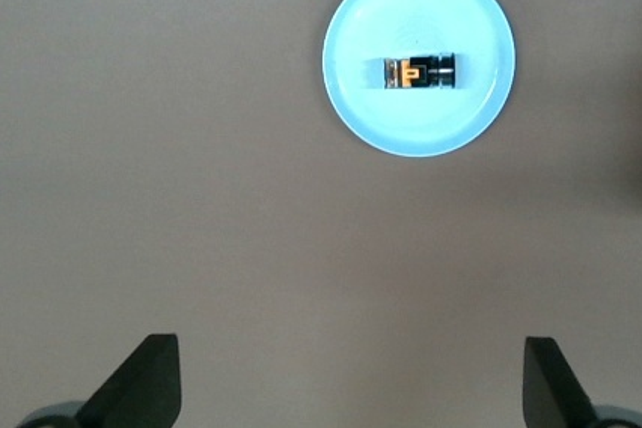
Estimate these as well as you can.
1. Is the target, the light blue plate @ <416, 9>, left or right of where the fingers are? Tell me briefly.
Looks like right.
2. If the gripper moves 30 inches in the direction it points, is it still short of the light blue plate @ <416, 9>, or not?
nope
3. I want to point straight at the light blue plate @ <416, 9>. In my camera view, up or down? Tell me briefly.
Up, toward the light blue plate @ <416, 9>.
